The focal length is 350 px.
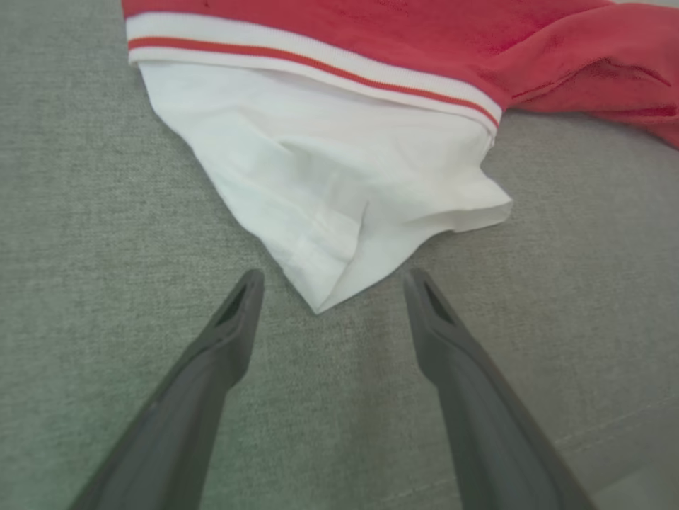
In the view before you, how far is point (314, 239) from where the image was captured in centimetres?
12.4

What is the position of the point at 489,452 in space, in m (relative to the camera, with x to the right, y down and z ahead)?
(0.027, 0.036, 0.060)

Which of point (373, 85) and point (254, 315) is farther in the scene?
point (373, 85)

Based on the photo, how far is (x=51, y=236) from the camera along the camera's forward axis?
102 mm

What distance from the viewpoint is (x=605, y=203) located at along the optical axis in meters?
0.178

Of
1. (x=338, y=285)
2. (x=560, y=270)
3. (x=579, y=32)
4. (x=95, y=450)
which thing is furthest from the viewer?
(x=579, y=32)

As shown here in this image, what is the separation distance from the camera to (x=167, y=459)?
5.4 centimetres

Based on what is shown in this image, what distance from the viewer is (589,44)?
0.611 ft

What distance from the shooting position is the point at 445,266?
0.139 meters

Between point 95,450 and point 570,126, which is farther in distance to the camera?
point 570,126

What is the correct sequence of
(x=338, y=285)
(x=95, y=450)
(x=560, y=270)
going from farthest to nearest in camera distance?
(x=560, y=270) > (x=338, y=285) > (x=95, y=450)

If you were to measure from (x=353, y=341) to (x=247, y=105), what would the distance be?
0.333ft

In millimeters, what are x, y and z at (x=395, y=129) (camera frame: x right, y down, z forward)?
(23, -52, 144)

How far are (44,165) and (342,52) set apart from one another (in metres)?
0.125

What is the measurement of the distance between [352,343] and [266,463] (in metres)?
0.047

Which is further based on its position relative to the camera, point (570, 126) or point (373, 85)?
point (570, 126)

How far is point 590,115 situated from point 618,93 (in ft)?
0.073

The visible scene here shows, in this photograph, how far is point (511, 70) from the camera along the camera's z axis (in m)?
0.171

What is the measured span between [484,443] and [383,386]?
58 millimetres

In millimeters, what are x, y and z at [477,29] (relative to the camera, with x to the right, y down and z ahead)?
(73, -119, 182)

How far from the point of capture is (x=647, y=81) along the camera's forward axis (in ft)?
0.639

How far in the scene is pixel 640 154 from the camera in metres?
0.215

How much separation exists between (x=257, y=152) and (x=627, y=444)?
191 mm
